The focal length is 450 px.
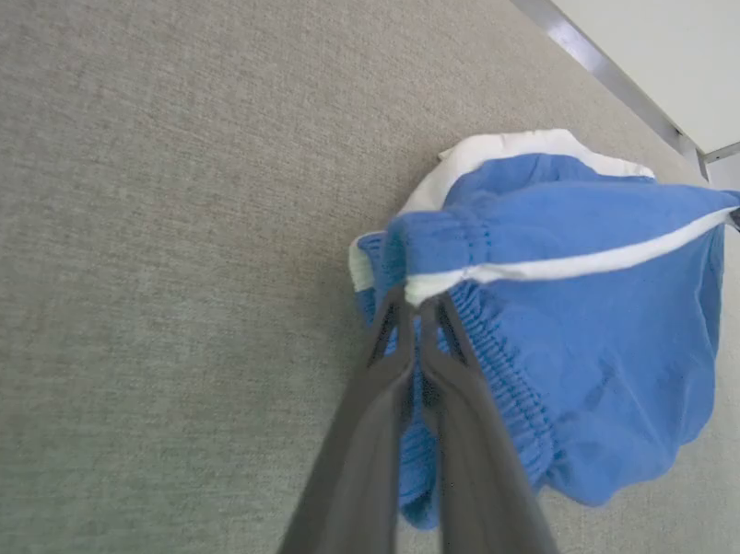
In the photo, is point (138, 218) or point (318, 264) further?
point (318, 264)

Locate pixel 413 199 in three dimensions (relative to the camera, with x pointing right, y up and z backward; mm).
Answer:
(18, 32, -181)

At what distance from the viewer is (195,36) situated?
0.477 ft

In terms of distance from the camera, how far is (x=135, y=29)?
0.443 feet

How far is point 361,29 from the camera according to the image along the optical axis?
190 mm

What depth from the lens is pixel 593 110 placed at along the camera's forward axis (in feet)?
1.074

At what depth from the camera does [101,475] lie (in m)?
0.113

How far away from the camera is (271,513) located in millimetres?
134

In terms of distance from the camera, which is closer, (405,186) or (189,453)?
(189,453)

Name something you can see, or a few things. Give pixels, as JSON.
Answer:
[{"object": "garment", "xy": [605, 320]}, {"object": "gathered waistband", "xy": [495, 367]}]

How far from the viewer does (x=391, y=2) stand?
0.208m

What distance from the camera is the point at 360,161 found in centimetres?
17.4

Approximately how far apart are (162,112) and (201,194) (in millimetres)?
26

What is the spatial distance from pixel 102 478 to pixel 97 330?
0.036 metres

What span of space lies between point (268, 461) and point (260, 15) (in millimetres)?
151

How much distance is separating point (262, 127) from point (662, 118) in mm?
1581

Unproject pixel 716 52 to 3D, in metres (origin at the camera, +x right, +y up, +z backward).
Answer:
(0.886, 0.576, -1.060)

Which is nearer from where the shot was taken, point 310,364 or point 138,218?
point 138,218
